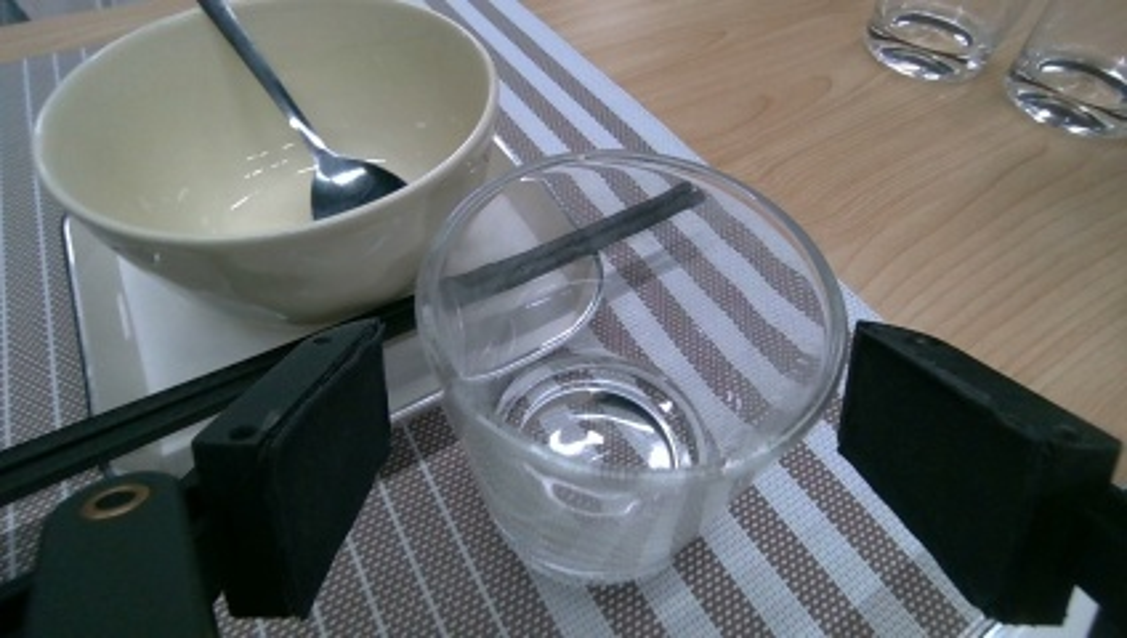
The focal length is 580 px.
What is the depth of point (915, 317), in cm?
20.5
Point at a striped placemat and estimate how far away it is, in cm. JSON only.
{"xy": [809, 564], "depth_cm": 15.3}
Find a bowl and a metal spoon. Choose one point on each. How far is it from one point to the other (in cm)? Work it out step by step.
Bowl: at (174, 160), depth ≈ 18.2 cm
Metal spoon: at (354, 182), depth ≈ 19.2 cm
Offset across the image ≈ 5.4 cm
Depth offset = 19.2 - 18.2 = 1.0 cm
Straight-line distance = √(offset across the image² + depth offset²) = √(5.4² + 1.0²) = 5.5 cm
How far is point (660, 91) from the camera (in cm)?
28.8
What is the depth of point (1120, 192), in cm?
25.2
